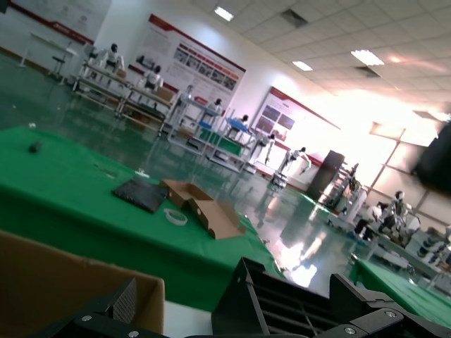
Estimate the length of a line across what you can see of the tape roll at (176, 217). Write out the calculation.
True size ≈ 10.0 cm
Edge pixels: (163, 211), (186, 222)
Size in pixels = √((186 − 163)² + (222 − 211)²) = 25 px
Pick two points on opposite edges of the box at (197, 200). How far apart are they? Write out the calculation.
True size ≈ 40.8 cm
Edge pixels: (175, 181), (238, 235)
Size in pixels = √((238 − 175)² + (235 − 181)²) = 83 px
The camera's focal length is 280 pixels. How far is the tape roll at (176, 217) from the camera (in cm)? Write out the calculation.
Depth = focal length × true size / size in pixels = 280 × 10.0 / 25 = 112.0 cm
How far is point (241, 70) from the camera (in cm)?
785.0
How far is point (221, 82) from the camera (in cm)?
777.8
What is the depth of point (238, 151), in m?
7.129
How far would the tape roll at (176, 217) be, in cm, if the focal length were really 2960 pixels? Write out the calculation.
Depth = focal length × true size / size in pixels = 2960 × 10.0 / 25 = 1184.0 cm
